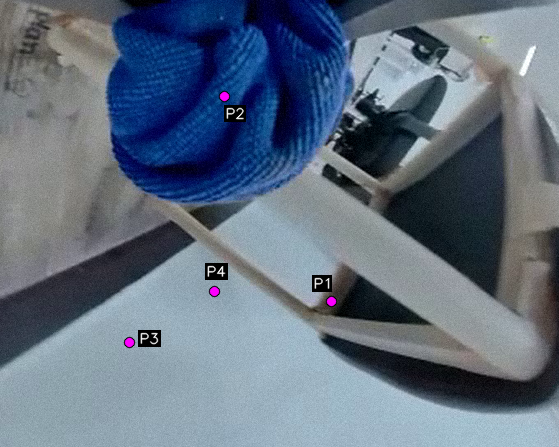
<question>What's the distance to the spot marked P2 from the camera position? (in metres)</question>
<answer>0.049 metres</answer>
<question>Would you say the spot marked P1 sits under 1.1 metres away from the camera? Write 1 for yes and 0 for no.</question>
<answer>1</answer>
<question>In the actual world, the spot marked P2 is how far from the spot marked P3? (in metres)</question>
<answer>0.412 metres</answer>
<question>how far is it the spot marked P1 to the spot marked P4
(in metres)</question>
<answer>0.240 metres</answer>
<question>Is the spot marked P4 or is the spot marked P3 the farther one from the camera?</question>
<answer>The spot marked P4</answer>
